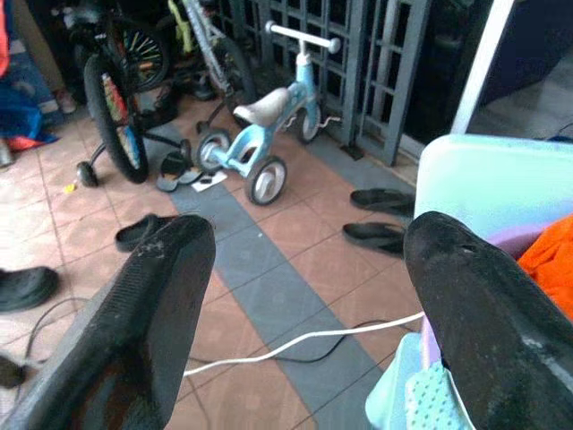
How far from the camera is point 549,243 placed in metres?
0.324

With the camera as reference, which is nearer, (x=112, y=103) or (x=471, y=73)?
(x=471, y=73)

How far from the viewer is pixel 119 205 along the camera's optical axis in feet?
4.031

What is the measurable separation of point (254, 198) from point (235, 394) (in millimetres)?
565

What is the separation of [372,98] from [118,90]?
876 mm

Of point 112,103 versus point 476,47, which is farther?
point 112,103

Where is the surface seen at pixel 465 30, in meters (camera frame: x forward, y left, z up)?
(1.018, -0.495, 0.529)

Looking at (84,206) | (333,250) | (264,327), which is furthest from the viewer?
(84,206)

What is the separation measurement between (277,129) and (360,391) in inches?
32.99

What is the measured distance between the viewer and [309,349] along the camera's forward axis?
88.3cm

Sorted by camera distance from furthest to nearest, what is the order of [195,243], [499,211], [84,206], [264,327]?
[84,206], [264,327], [499,211], [195,243]

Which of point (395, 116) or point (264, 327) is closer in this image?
point (264, 327)

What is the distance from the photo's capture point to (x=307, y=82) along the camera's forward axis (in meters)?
1.249

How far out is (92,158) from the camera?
1.254 meters

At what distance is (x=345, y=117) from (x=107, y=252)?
0.913 meters

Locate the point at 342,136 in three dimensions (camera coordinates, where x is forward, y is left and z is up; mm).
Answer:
(1363, -195, 299)

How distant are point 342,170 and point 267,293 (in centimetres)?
55.0

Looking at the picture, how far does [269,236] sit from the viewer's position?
1115 millimetres

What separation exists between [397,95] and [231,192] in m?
0.627

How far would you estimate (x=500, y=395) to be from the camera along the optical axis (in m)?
0.063

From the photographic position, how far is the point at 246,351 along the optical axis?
0.886 m

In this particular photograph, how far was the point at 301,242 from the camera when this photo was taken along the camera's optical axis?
43.18 inches

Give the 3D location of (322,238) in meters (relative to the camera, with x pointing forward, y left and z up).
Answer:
(1.104, -0.098, -0.069)
